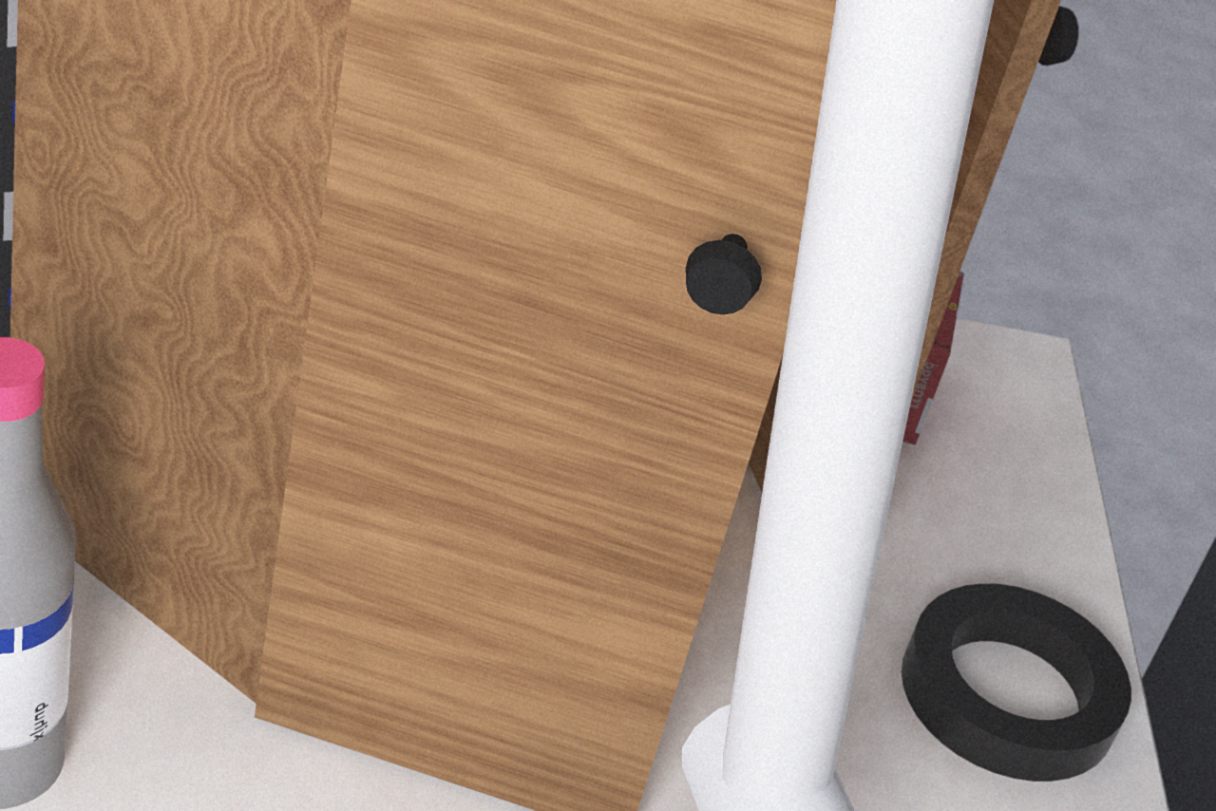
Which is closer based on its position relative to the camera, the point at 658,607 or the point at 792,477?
the point at 792,477

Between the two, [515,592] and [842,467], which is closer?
[842,467]

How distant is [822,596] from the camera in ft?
2.218

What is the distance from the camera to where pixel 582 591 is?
0.901m

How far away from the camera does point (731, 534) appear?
3.832 ft

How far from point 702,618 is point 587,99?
42.1cm

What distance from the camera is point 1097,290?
2.612 meters

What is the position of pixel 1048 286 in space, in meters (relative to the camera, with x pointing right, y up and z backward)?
(0.536, 0.145, -2.596)

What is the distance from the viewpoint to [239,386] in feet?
2.992

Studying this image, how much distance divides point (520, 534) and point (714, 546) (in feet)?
0.273

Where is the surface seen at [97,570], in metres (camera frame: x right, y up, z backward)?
(-0.251, -0.081, -1.048)

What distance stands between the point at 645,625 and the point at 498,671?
7.9 cm

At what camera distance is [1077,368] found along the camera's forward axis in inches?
97.48

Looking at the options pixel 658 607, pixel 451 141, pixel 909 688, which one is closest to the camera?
pixel 451 141

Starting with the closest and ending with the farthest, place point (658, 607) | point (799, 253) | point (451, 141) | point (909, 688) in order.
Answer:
point (799, 253)
point (451, 141)
point (658, 607)
point (909, 688)

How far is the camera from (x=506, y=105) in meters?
0.769

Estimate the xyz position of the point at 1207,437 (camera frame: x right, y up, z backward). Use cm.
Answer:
(68.1, -3.6, -242.4)

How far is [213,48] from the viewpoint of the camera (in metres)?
0.829

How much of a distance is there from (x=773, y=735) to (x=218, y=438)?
32.7cm

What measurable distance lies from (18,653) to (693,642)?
36.3 centimetres

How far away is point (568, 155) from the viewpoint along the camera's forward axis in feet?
2.542

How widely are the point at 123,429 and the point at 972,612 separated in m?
0.448
